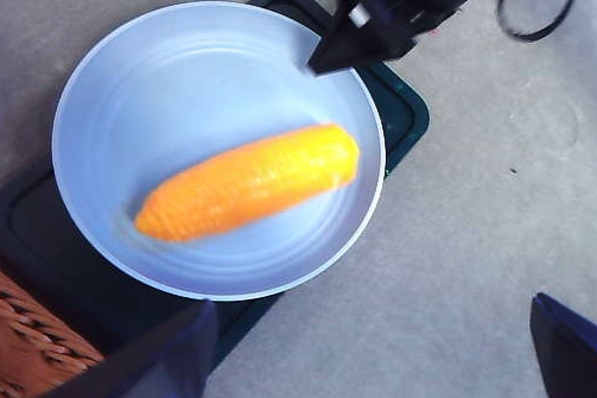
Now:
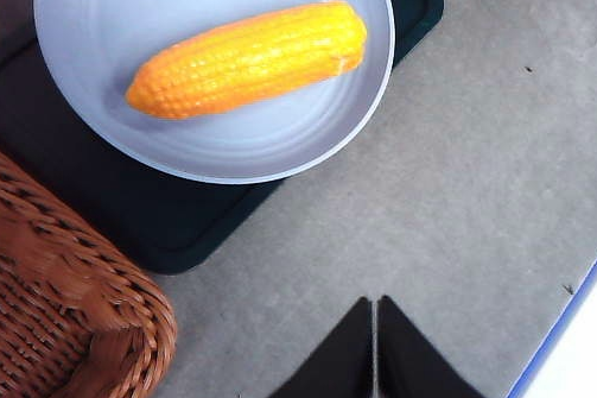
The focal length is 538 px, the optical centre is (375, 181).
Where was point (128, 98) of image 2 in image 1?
[138, 225]
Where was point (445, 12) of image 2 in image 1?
[431, 122]
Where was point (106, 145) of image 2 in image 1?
[114, 268]
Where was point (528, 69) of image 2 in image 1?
[513, 170]
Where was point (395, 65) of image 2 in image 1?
[387, 175]
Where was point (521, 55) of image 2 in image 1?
[505, 157]
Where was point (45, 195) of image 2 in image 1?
[58, 326]
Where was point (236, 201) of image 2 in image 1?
[238, 315]
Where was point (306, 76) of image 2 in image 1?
[303, 193]
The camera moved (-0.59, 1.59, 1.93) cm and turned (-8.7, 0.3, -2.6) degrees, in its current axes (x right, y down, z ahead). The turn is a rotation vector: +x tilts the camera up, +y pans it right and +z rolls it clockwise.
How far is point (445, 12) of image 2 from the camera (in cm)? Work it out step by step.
In image 1: (431, 122)
Lens distortion: small
Without the rotation = (431, 122) rotated by (8.7, -0.3, 2.6) degrees = (434, 40)
Disparity in y = 40 - 12 = 28 px
Pixels from centre = 40 - 181 = -141 px
Depth = (focal length * move down - pixels from centre * move ahead) / disparity = (538 * 1.59 - (-141) * 1.93) / 28 = (855.42 - (-272.13)) / 28 = 1127.55 / 28 = 40.3 cm
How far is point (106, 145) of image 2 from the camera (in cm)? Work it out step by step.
In image 1: (114, 268)
Lens distortion: small
Without the rotation = (114, 268) rotated by (8.7, -0.3, 2.6) degrees = (112, 174)
Disparity in y = 174 - 145 = 29 px
Pixels from centre = 174 - 181 = -7 px
Depth = (focal length * move down - pixels from centre * move ahead) / disparity = (538 * 1.59 - (-7) * 1.93) / 29 = (855.42 - (-13.51)) / 29 = 868.93 / 29 = 30.0 cm
